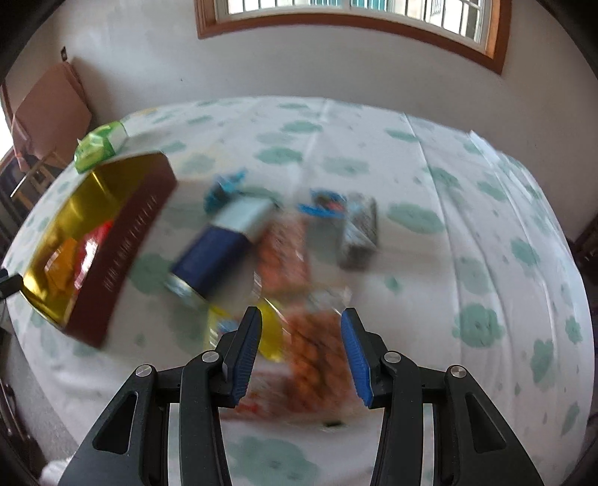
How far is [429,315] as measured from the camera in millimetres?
166

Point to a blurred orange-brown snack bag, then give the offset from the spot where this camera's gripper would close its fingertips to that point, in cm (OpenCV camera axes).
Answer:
[317,347], offset (1.0, 2.1, 0.4)

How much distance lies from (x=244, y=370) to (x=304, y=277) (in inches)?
3.75

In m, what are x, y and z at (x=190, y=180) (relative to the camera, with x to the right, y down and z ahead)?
(-0.145, -0.097, 0.270)

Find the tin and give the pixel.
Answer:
(93,242)

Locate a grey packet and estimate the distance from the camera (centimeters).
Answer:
(358, 231), 17.0 centimeters

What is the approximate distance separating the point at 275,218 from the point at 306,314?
0.094m

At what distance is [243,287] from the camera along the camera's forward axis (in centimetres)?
18.4

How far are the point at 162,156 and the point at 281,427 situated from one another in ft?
0.974

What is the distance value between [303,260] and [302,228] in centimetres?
3.2

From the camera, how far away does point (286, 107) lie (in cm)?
41.1

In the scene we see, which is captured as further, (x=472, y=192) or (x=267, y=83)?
(x=267, y=83)

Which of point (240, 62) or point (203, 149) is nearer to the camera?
point (203, 149)

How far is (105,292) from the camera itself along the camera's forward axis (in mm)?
155

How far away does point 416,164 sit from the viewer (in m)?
0.290

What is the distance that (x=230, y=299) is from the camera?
0.178m

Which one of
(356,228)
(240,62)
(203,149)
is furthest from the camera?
(240,62)

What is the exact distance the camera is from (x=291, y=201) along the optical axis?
0.240 m

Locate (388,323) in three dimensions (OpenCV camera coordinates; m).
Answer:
(0.069, 0.054, 0.165)

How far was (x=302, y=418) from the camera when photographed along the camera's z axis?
114 mm
